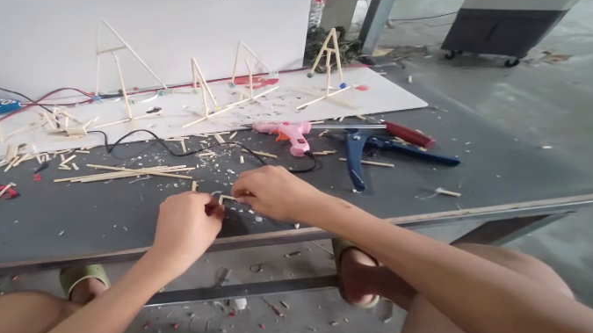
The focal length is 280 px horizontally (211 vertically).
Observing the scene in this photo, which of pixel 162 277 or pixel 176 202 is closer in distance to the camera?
pixel 162 277

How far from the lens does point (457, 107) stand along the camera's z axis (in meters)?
0.70

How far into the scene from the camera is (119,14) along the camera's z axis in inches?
22.29

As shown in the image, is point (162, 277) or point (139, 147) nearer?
point (162, 277)

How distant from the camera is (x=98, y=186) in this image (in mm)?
386

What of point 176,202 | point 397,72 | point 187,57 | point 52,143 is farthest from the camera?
point 397,72

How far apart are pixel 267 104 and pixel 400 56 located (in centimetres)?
295.2

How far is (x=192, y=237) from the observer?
28.2 centimetres

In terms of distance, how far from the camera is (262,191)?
12.84 inches

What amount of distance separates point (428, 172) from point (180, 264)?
396 mm

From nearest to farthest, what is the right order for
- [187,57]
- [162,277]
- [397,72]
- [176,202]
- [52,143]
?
1. [162,277]
2. [176,202]
3. [52,143]
4. [187,57]
5. [397,72]

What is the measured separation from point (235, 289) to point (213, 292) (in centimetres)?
6.0

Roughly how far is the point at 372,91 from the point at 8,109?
2.930 feet

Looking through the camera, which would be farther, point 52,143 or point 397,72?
point 397,72

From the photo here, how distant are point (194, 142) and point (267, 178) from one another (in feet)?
0.80

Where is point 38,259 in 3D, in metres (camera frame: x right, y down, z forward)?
(-0.337, 0.169, 0.292)

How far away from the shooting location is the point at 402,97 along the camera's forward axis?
0.68 metres

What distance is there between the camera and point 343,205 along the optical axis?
331mm

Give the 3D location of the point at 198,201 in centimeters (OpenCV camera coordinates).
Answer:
(-11.1, 5.5, 30.5)

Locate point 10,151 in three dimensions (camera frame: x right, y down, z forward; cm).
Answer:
(-56.7, -3.9, 42.0)

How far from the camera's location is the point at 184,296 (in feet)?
2.27

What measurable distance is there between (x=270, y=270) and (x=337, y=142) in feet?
2.52

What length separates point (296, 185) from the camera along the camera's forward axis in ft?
1.10
